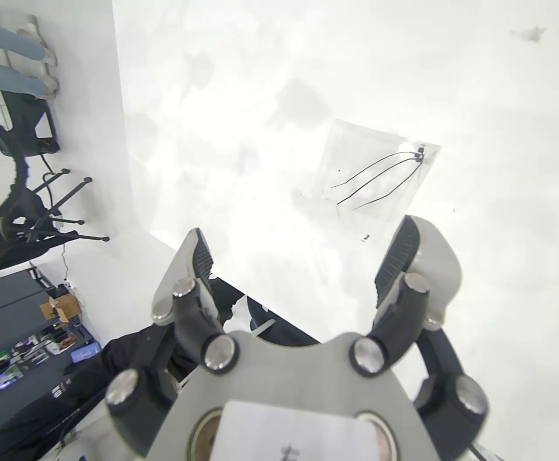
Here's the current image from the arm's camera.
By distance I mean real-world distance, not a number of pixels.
Straight-line distance, the spot at <75, 242> to the spot at <180, 438>: 3500 millimetres.
Straight-line distance, the spot at <478, 236> to the spot at <288, 34>: 287 millimetres.
Straight-line distance, the spot at <81, 291> to the spot at <392, 121>: 4186 millimetres.
